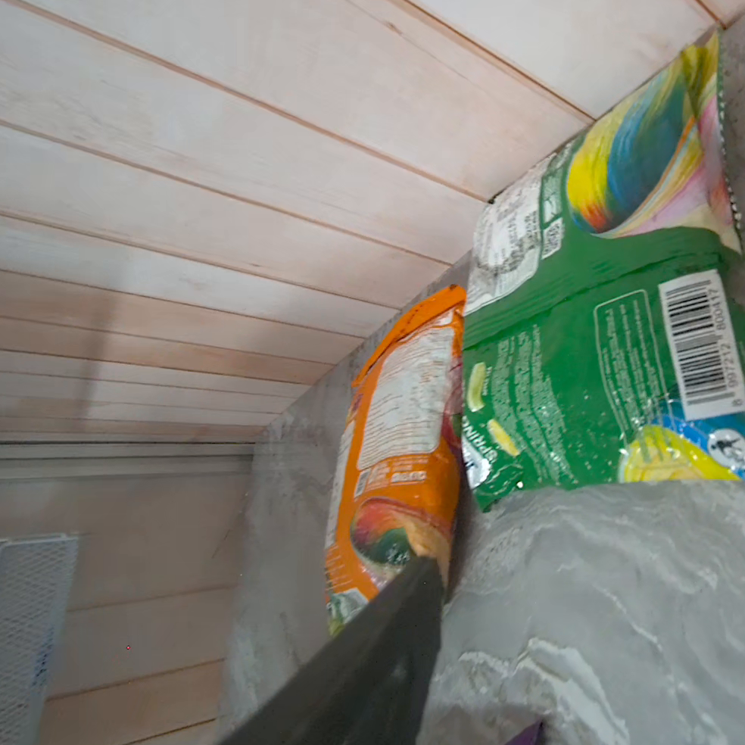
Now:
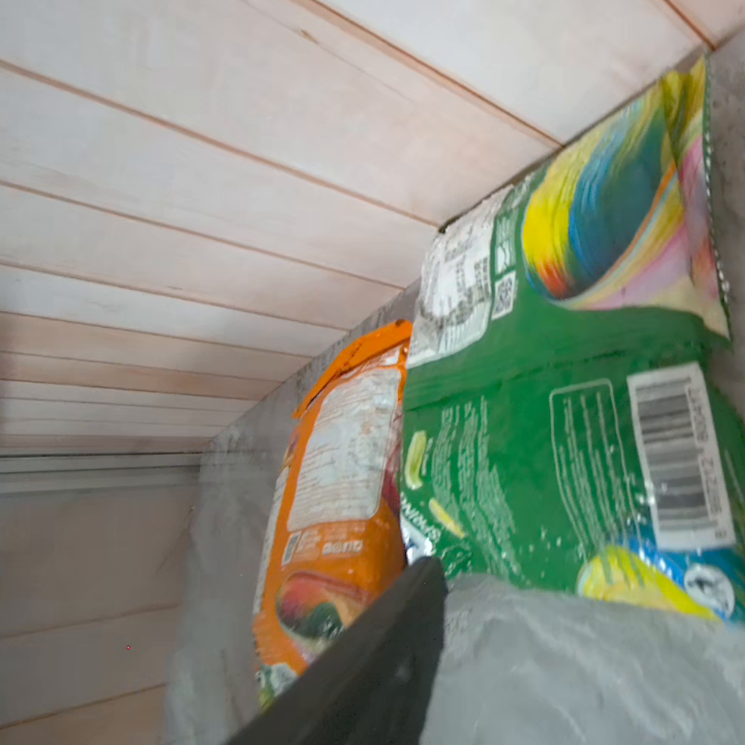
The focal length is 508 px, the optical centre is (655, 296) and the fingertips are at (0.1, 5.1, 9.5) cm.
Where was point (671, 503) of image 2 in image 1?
[696, 381]
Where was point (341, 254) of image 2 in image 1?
[400, 229]
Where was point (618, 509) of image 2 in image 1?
[653, 393]
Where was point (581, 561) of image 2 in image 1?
[621, 446]
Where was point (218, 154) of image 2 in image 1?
[307, 134]
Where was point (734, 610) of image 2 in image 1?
out of view
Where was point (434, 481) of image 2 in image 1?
[494, 400]
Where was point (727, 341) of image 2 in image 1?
[740, 259]
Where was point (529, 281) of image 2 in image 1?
[574, 222]
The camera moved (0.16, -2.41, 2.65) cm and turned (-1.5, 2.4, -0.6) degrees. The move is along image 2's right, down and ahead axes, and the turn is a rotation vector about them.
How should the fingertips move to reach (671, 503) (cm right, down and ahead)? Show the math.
Same point in image 1: (696, 381)
Lens distortion: small
Without the rotation = (696, 381) rotated by (1.5, -2.4, 0.6) degrees = (674, 368)
Disparity in y = 368 - 503 = -135 px
Pixels from centre = 368 - 296 = 72 px
Depth = (focal length * move down - pixels from centre * move ahead) / disparity = (508 * (-2.41) - 72 * 2.65) / (-135) = (-1224.28 - 190.8) / (-135) = -1415.08 / (-135) = 10.5 cm
Right of the camera ~ 0.3 cm
Down from the camera ~ 4.0 cm
From the fingertips = (right, down, depth) - fingertips = (0.3, 4.0, 10.5) - (0.1, 5.1, 9.5) = (0.2, -1.1, 1.0) cm
Between the fingers? maybe
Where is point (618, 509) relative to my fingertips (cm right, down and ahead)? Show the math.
Same point in image 1: (653, 393)
Lens distortion: small
Without the rotation = (653, 393) rotated by (1.5, -2.4, 0.6) degrees = (631, 379)
Disparity in y = 379 - 509 = -130 px
Pixels from centre = 379 - 296 = 83 px
Depth = (focal length * move down - pixels from centre * move ahead) / disparity = (508 * (-2.41) - 83 * 2.65) / (-130) = (-1224.28 - 219.95) / (-130) = -1444.23 / (-130) = 11.1 cm
Right of the camera ~ -0.8 cm
Down from the camera ~ 4.3 cm
From the fingertips = (right, down, depth) - fingertips = (-0.8, 4.3, 11.1) - (0.1, 5.1, 9.5) = (-0.9, -0.8, 1.6) cm
Between the fingers? no
